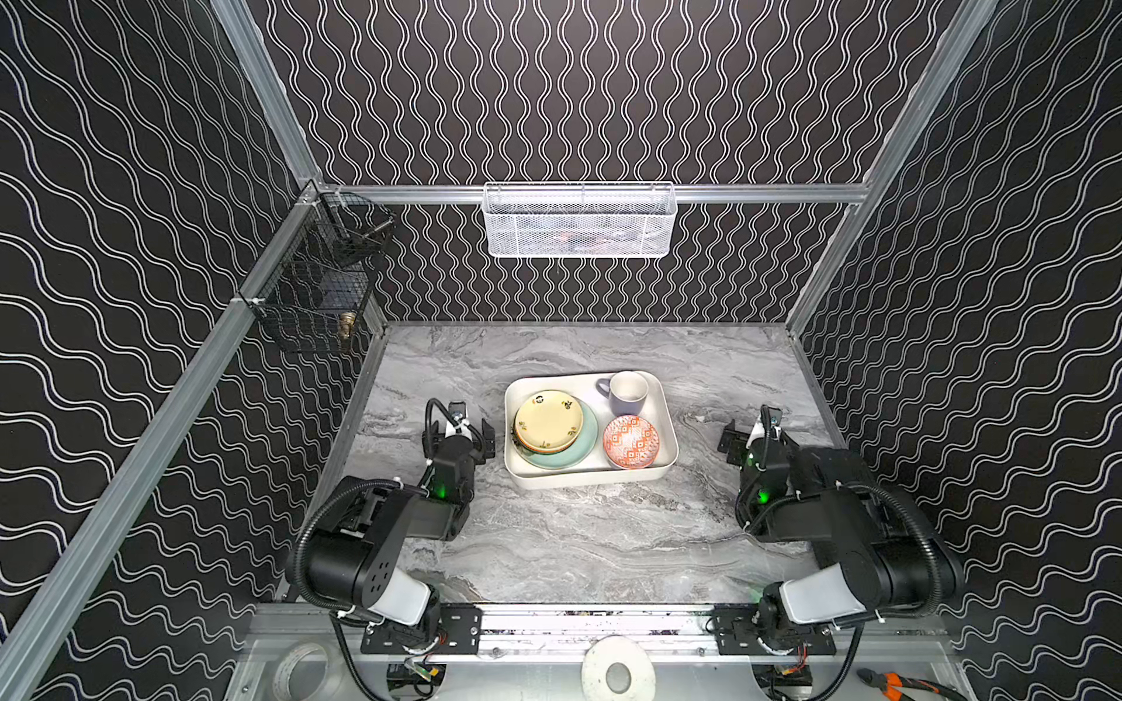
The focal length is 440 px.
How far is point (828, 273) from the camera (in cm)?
109.1
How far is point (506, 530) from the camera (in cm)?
87.8
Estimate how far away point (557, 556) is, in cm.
84.3
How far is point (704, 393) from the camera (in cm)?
108.3
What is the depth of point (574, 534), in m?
0.87
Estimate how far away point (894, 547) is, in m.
0.47
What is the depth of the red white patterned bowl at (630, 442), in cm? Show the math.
True span ≈ 11.7 cm
Edges: (610, 422), (650, 461)
Span in pixels = √((650 - 610)² + (461 - 422)²) = 56 px
Distance from the camera = focal length · true span / span in pixels = 440 · 11.7 / 56 = 91.9 cm
